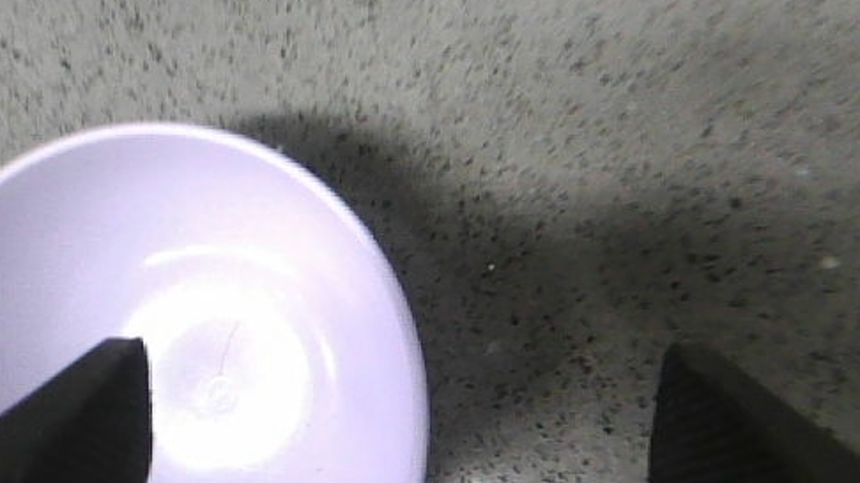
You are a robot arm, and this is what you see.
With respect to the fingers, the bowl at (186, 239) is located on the left.
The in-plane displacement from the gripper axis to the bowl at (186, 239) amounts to 2.3 inches left and 1.0 inches down.
